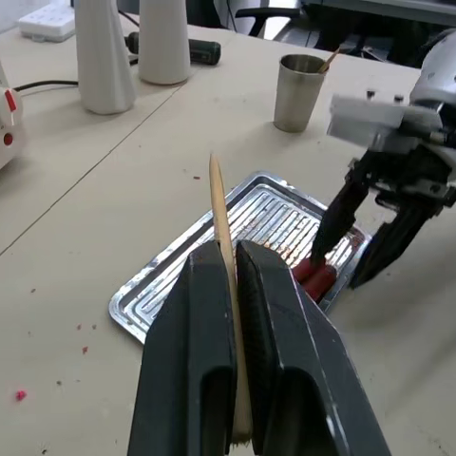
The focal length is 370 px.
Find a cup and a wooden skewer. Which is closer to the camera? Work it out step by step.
Cup: pixel (300, 80), depth ≈ 43.5 cm
Wooden skewer: pixel (241, 427), depth ≈ 6.6 cm
Comparison: 6.6 < 43.5
Answer: wooden skewer
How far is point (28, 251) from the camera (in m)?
0.34
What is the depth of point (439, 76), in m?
0.25
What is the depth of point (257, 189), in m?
0.41
